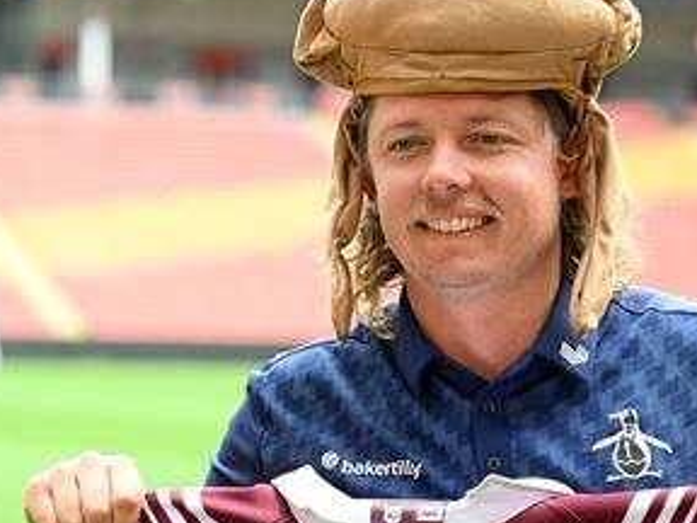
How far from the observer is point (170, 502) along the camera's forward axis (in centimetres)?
277

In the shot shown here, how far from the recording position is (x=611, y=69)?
9.07ft

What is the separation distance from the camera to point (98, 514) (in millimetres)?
2688

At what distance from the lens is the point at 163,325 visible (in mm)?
31481

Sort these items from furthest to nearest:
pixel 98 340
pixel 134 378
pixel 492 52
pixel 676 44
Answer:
pixel 676 44, pixel 98 340, pixel 134 378, pixel 492 52

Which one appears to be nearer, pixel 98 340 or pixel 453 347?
pixel 453 347

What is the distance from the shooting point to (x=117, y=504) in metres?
2.69

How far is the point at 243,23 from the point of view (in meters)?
42.9

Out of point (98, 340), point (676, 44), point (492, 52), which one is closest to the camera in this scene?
point (492, 52)

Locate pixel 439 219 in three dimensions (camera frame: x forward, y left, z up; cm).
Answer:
(269, -11, 5)

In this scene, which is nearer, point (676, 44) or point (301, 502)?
point (301, 502)

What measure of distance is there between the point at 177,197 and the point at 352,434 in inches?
1254

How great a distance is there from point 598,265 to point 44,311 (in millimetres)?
29008

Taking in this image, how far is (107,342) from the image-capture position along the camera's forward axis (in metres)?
30.8

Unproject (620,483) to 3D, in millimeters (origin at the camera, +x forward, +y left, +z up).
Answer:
(2759, -342, -278)

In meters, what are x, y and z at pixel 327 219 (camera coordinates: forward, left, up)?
(2.92, 0.03, 0.06)

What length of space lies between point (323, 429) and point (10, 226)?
101 feet

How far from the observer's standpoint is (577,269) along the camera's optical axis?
2.85 meters

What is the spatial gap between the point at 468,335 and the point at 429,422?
0.12 metres

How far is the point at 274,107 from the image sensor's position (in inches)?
1484

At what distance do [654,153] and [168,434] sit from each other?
22765mm

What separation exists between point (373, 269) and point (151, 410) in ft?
52.9

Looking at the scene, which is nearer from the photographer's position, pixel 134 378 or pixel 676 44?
pixel 134 378
